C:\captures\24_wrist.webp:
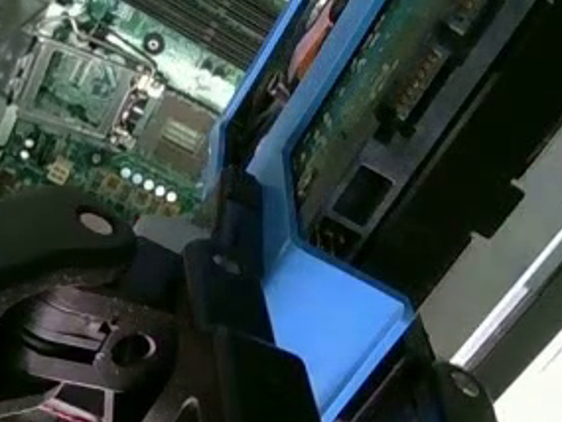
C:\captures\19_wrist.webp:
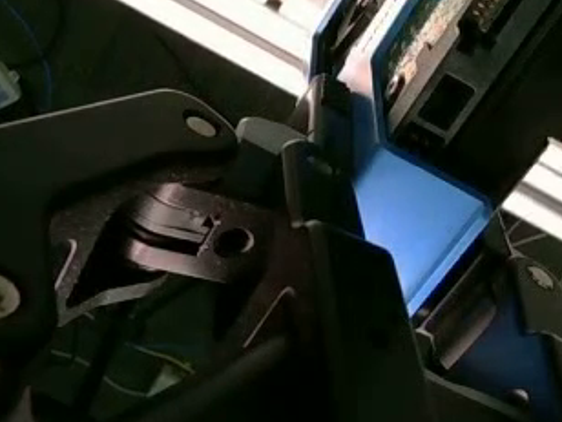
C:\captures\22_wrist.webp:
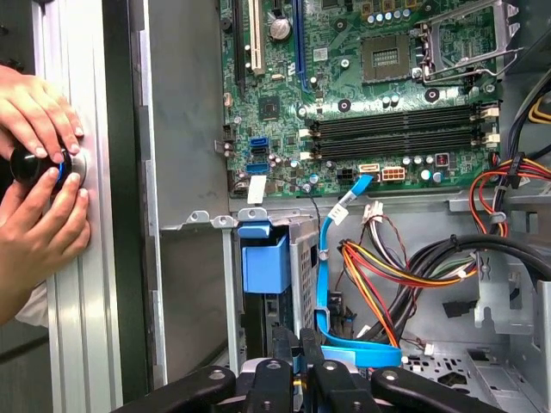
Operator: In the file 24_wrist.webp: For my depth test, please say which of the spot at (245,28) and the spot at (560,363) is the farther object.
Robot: The spot at (560,363).
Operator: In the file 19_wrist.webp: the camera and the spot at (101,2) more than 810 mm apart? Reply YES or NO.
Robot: YES.
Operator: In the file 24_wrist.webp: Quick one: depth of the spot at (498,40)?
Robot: ~121 mm.
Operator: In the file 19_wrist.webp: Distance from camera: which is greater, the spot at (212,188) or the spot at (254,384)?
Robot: The spot at (212,188).
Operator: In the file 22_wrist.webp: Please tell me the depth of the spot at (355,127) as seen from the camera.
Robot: ~306 mm.
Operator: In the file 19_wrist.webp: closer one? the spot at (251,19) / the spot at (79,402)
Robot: The spot at (251,19).
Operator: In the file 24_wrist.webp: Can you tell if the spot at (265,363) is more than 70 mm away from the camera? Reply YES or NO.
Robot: YES.
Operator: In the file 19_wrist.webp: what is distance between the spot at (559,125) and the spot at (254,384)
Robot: ~73 mm.
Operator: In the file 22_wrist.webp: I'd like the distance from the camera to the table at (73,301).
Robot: ~428 mm.
